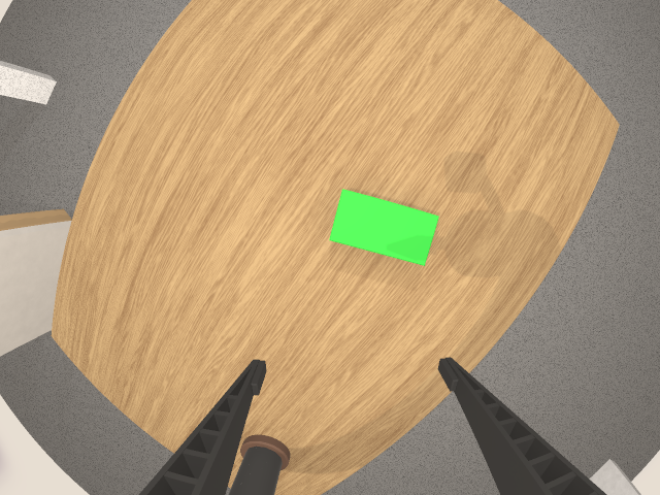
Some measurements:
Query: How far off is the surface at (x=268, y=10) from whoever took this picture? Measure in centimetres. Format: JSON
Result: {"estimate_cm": 31.5}
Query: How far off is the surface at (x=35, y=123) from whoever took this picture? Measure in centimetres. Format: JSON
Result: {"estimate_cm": 102.8}
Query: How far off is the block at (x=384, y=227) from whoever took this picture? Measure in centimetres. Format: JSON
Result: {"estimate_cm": 31.9}
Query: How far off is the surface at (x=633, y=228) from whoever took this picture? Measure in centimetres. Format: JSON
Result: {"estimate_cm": 88.2}
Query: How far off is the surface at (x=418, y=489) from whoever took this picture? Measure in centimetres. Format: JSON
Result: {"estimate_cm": 119.5}
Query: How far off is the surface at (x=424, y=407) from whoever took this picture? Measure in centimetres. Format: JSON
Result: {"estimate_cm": 39.2}
